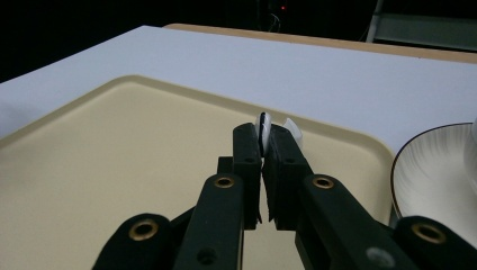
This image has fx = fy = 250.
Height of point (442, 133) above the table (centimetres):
2.9
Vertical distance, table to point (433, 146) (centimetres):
2.3
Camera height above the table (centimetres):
17.0
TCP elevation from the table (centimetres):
9.2
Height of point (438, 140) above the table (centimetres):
2.5
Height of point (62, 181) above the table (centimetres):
0.0
